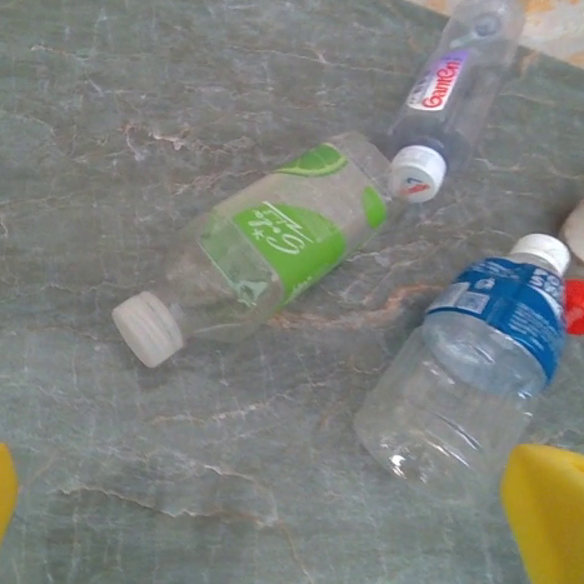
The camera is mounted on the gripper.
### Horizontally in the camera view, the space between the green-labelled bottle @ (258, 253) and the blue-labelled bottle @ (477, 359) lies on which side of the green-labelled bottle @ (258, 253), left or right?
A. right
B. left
A

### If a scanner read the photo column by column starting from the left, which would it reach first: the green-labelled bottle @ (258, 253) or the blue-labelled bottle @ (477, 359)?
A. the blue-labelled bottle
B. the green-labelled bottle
B

